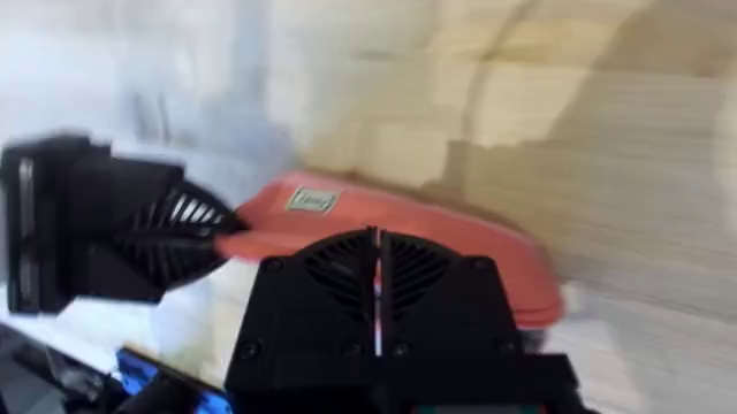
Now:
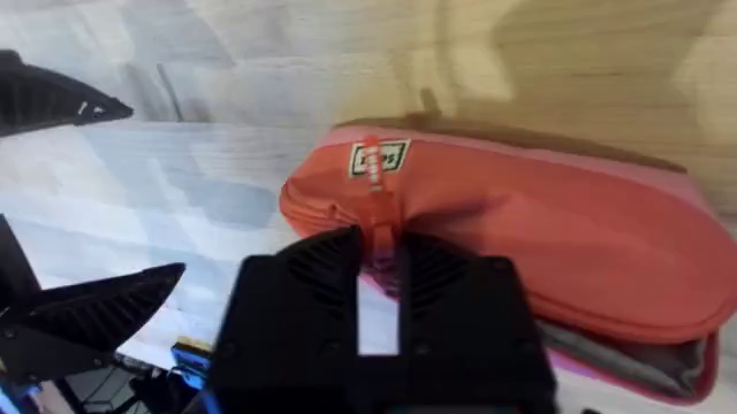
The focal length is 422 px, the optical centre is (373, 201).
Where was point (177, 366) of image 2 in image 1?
[118, 370]
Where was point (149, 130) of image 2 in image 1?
[141, 149]
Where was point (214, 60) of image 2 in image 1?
[205, 103]
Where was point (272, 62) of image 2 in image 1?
[249, 112]
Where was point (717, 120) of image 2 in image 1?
[551, 202]
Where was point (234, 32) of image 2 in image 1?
[224, 85]
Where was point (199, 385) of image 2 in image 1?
[135, 391]
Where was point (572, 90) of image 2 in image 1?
[459, 167]
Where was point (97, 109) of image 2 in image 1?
moved
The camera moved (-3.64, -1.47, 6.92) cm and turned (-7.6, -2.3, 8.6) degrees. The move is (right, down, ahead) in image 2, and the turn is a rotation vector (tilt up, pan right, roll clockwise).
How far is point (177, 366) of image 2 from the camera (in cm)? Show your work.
Same point in image 1: (118, 370)
Lens distortion: small
With the camera's turn undone = (118, 370) rotated by (7.6, 2.3, -8.6) degrees = (174, 337)
Parallax in y = 337 - 366 = -29 px
Pixels from centre = 337 - 201 = 136 px
Depth = (focal length * move down - pixels from centre * move ahead) / parallax = (422 * (-1.47) - 136 * 6.92) / (-29) = (-620.34 - 941.12) / (-29) = -1561.46 / (-29) = 53.8 cm
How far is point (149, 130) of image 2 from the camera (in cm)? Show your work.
Same point in image 1: (141, 149)
Lens distortion: small
With the camera's turn undone = (141, 149) rotated by (7.6, 2.3, -8.6) degrees = (149, 127)
Parallax in y = 127 - 130 = -3 px, too small to triangulate
Depth: about 35.4 cm
